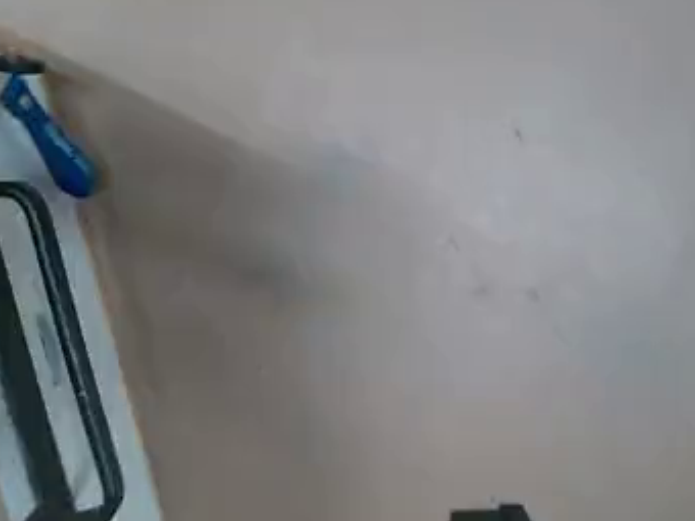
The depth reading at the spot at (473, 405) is 20.3 in.
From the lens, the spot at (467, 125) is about 19.5 in away.
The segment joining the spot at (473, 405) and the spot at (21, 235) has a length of 11.7 in.
